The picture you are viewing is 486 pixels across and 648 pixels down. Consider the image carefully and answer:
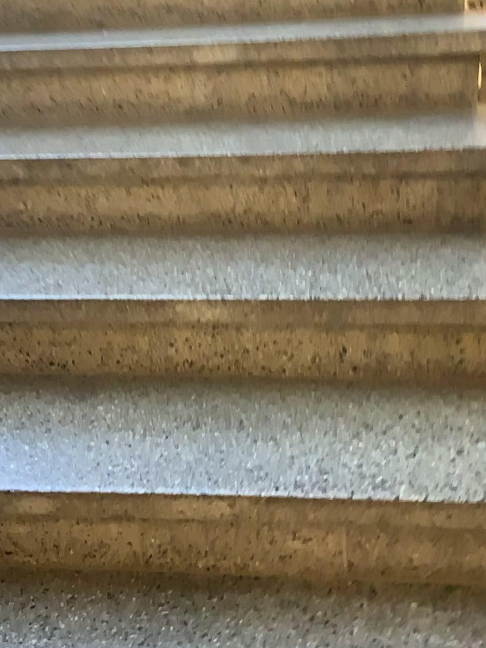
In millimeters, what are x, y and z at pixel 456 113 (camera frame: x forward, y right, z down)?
(1799, 432, -426)

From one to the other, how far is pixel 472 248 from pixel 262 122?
1.76ft

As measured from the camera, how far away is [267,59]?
75.6 inches

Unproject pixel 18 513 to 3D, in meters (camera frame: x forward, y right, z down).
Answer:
(1.38, -0.34, 0.29)

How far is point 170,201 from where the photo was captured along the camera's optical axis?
1.74 m

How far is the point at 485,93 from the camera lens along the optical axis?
184 cm

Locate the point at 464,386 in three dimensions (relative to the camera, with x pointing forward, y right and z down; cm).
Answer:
(147, 36, 10)

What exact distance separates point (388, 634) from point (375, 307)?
50 cm

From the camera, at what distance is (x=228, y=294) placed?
59.1 inches

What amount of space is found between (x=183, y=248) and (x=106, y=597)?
0.62m

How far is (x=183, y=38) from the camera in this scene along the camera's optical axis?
2045 mm

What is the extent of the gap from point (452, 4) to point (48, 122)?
38.5 inches

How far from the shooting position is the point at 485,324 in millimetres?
1463

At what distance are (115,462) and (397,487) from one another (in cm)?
41

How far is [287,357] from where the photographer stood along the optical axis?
1.53m

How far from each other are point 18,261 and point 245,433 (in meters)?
0.56

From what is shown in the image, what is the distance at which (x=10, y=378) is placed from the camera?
5.24 ft

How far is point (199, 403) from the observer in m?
1.47
